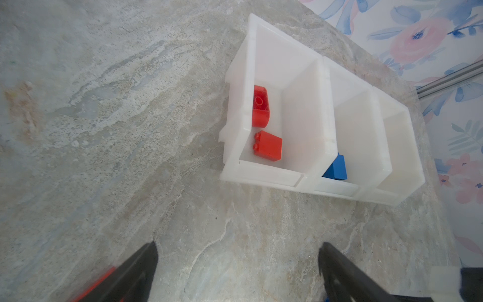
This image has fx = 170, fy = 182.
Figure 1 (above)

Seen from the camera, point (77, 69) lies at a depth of 18 centimetres.
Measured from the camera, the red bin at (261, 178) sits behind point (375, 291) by 14 centimetres.
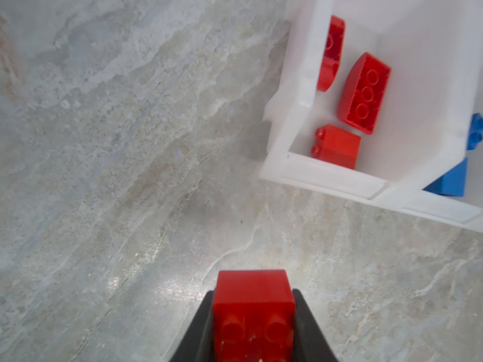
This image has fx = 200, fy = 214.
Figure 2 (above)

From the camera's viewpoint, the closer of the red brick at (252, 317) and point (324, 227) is the red brick at (252, 317).
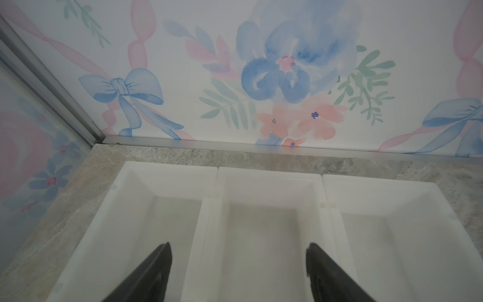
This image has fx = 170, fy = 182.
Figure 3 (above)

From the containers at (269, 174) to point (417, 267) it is 21 centimetres.
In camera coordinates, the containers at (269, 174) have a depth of 20 centimetres.
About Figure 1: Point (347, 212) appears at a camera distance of 31 centimetres.
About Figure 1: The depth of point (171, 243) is 18 centimetres.
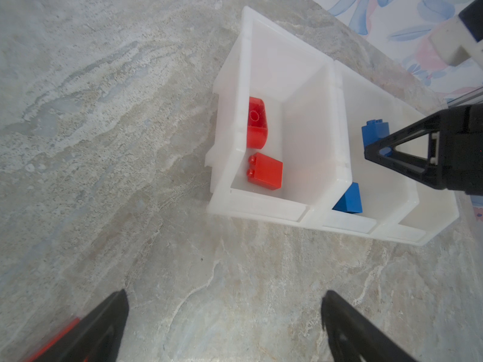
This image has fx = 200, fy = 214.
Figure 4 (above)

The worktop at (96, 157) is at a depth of 17 centimetres.
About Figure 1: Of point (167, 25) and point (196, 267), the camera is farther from point (167, 25).
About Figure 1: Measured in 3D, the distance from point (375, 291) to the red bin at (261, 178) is 15 centimetres.
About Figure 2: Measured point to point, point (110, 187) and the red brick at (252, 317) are 15 centimetres apart.
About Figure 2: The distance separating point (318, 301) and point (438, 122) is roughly 18 centimetres.
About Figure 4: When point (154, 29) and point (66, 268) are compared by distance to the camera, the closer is point (66, 268).
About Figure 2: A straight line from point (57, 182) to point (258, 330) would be 18 centimetres long.
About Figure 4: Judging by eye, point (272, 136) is 28 centimetres from the camera.
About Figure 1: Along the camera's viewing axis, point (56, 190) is 15 centimetres out.
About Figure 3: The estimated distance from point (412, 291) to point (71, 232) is 45 centimetres.
